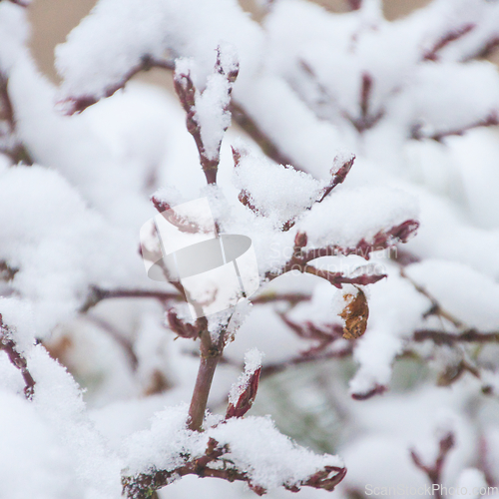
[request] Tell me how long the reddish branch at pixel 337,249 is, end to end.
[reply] approximately 4.0 centimetres
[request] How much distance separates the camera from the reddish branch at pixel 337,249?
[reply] approximately 15.6 centimetres
